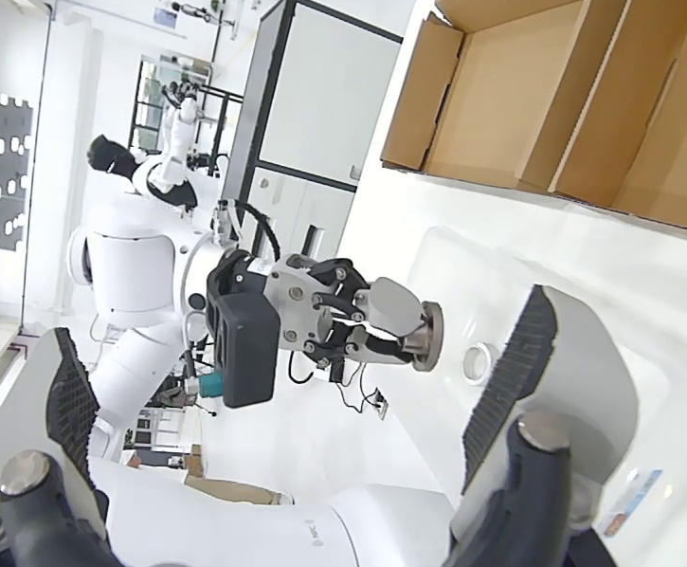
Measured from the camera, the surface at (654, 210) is 38.0 centimeters away.
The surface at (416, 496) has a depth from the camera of 55.5 centimeters.
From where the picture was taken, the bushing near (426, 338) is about 34.5 centimeters away.
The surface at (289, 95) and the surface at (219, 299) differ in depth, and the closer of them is the surface at (219, 299).
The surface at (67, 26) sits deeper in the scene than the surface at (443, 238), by 462.8 centimeters.
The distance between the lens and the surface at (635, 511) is 33.9 centimeters.
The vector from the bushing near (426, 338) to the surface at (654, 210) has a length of 21.9 centimeters.
